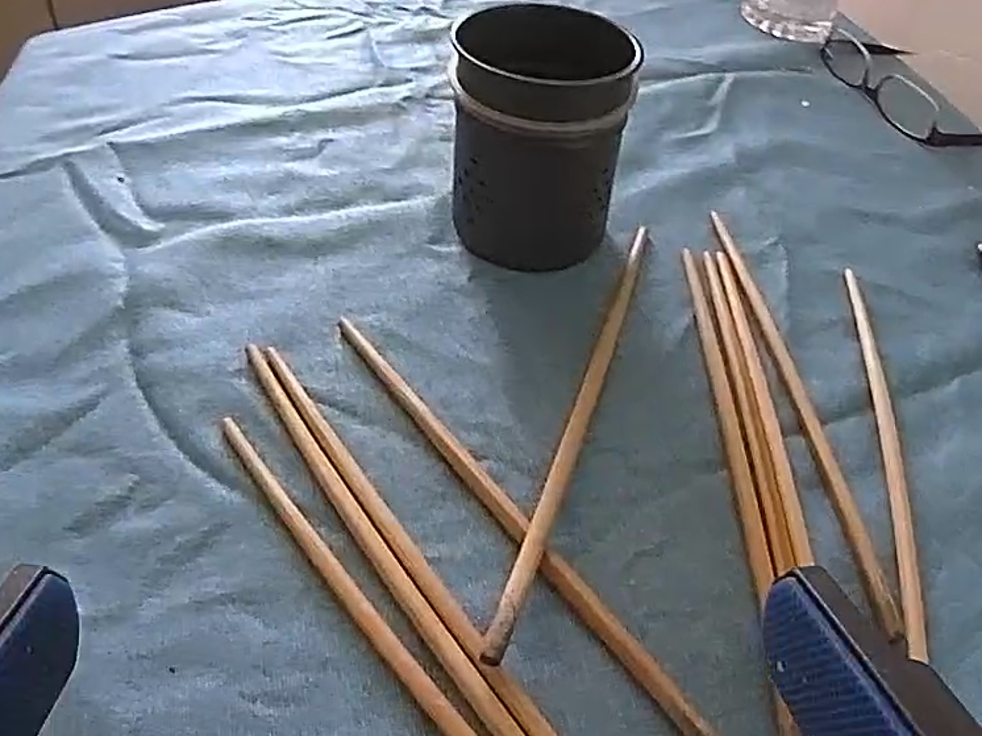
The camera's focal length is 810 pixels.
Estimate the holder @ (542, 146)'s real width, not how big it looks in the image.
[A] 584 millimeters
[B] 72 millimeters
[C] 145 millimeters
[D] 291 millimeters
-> [B] 72 millimeters
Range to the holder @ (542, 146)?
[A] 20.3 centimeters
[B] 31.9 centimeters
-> [B] 31.9 centimeters
